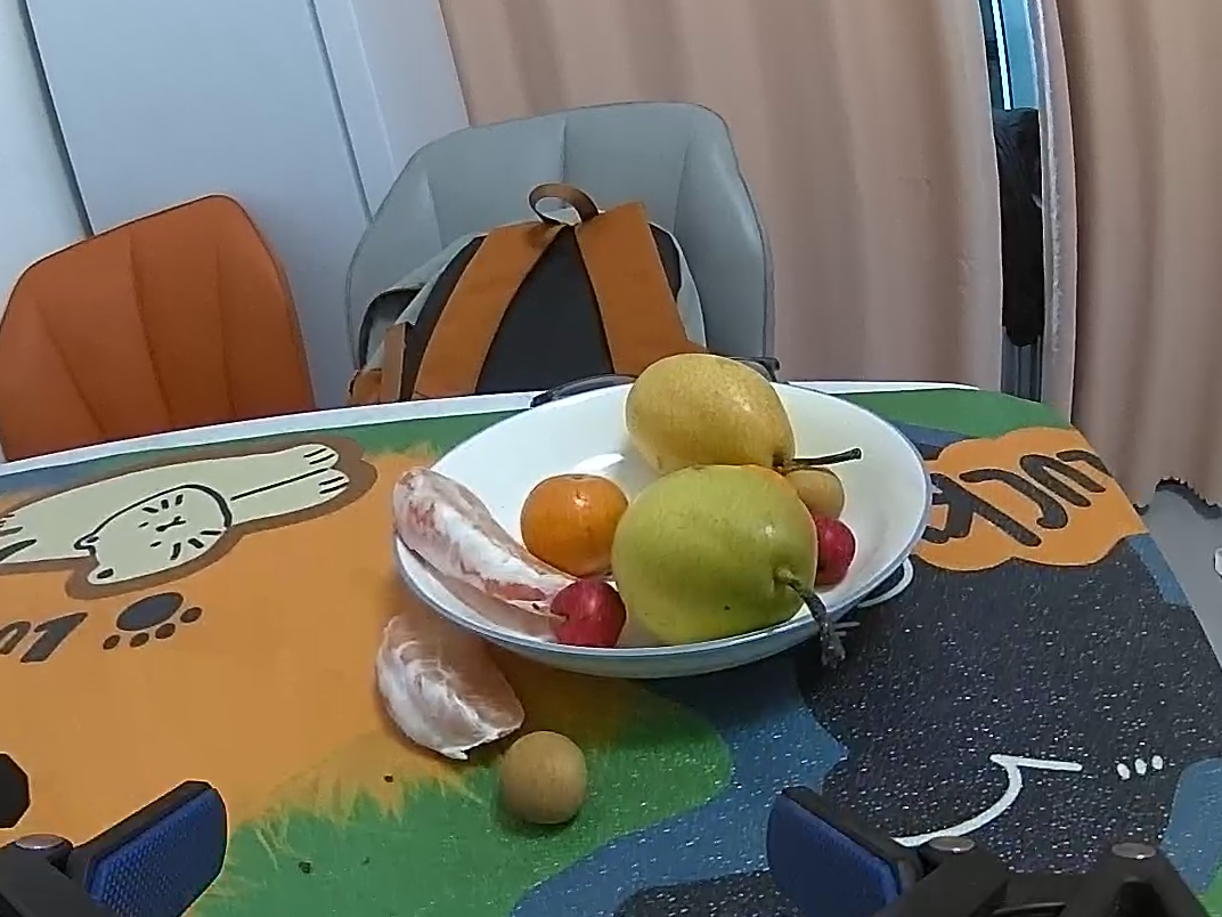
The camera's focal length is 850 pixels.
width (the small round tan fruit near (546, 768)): 1 in.
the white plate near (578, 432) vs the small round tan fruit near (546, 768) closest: The small round tan fruit.
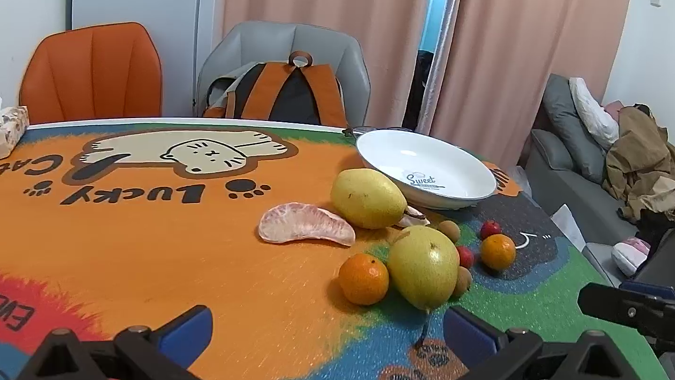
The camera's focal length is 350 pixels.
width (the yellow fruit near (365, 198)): 3 in.
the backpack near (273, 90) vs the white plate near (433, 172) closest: The white plate.
